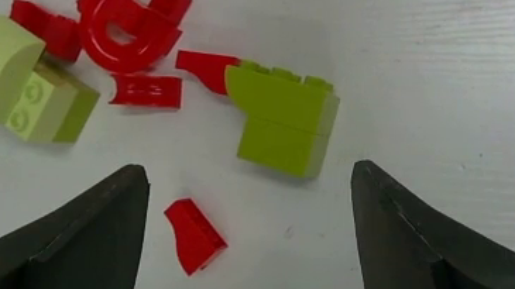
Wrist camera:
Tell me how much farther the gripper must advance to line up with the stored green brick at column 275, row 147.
5.9 centimetres ahead.
